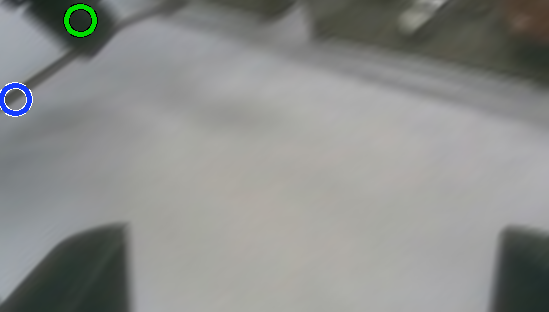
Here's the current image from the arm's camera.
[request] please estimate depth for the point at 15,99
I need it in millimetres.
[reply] 408 mm, roughly.
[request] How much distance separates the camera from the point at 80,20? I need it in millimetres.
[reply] The depth is 313 mm.
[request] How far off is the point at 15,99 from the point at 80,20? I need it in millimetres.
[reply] Somewhere around 125 mm.
